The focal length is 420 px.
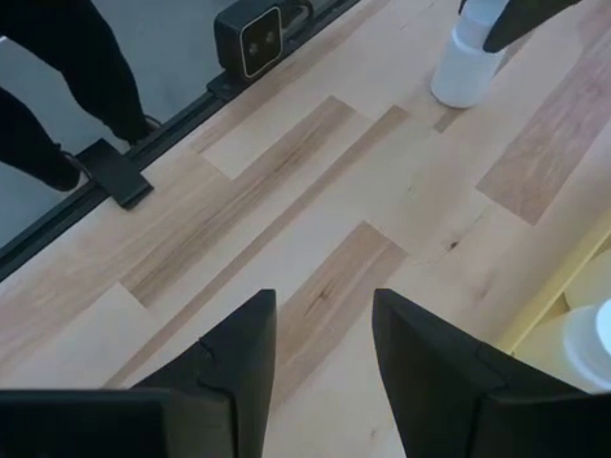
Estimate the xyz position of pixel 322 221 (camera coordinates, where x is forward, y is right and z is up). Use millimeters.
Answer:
(283, 11, 5)

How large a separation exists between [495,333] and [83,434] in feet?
0.855

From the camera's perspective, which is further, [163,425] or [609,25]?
[609,25]

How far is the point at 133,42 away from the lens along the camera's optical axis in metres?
1.233

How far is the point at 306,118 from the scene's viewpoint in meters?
0.324

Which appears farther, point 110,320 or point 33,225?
point 33,225

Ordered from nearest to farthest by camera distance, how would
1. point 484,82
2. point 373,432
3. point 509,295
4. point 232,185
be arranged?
point 373,432 → point 509,295 → point 232,185 → point 484,82

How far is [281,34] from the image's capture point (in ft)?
1.072

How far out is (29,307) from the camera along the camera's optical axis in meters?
0.246

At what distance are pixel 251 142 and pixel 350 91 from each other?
0.093 meters

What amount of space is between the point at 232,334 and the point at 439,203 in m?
0.245

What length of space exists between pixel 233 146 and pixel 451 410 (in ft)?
0.879

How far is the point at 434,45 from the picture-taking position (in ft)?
1.208

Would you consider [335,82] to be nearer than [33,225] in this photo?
No

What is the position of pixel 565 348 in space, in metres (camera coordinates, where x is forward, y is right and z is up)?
(0.200, 0.120, -0.056)

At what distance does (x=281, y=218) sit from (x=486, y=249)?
0.136 meters

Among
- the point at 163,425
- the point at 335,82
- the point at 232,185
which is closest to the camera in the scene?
the point at 163,425

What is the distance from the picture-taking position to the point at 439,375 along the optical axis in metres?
0.070

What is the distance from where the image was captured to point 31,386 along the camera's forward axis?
22.6cm

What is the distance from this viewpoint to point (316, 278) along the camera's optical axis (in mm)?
265

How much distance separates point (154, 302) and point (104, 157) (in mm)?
113

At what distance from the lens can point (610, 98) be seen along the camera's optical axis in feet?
1.147

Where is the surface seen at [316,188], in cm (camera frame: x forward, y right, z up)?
(29.5, 0.7, 2.8)
